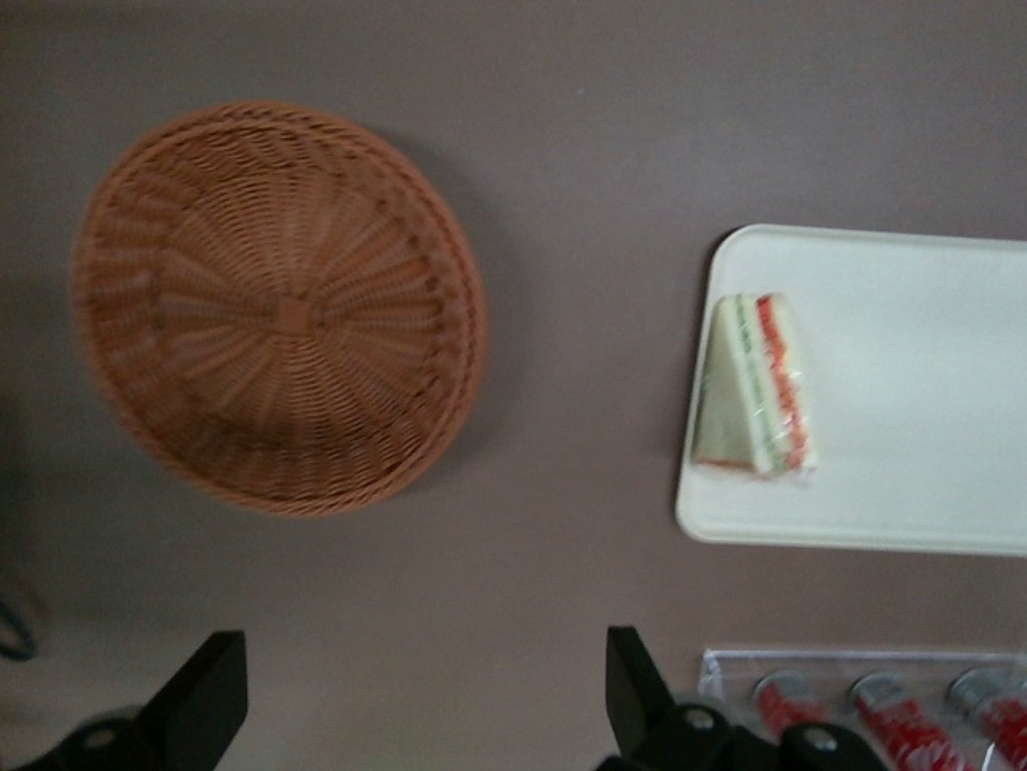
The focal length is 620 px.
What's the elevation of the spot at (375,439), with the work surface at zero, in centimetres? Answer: 2.6
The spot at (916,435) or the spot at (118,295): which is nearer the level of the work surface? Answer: spot at (916,435)
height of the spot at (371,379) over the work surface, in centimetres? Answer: 1.7
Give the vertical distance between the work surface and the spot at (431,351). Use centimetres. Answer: 2.5
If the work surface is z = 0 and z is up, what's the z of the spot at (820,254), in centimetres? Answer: 0.0
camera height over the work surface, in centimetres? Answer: 49.5
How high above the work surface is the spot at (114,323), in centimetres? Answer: 3.5
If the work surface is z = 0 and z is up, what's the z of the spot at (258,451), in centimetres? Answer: 2.2
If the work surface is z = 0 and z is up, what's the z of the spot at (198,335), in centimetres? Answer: 1.6
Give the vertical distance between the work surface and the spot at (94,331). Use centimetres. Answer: 4.6
